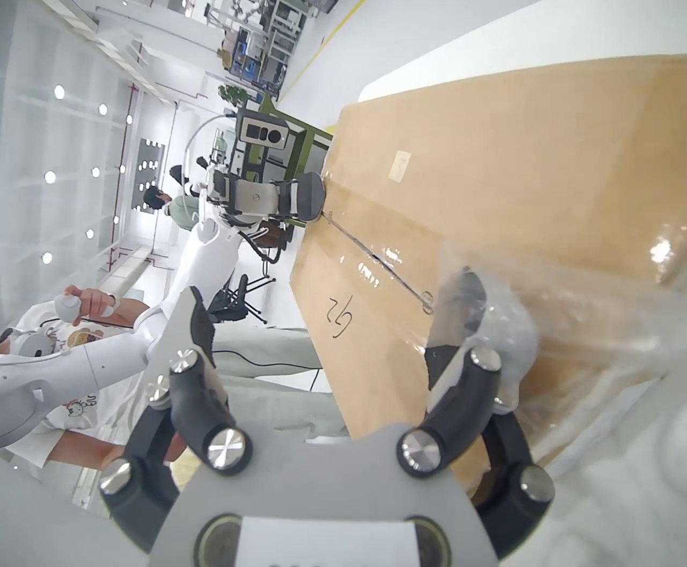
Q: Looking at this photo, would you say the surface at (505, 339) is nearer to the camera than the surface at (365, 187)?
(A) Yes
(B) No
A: (A)
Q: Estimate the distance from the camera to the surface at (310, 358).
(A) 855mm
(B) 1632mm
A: (A)
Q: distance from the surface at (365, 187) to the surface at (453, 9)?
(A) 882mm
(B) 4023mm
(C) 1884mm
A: (C)
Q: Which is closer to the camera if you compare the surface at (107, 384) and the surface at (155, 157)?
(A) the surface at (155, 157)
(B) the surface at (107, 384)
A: (B)
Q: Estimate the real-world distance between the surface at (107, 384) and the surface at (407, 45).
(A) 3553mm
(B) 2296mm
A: (B)
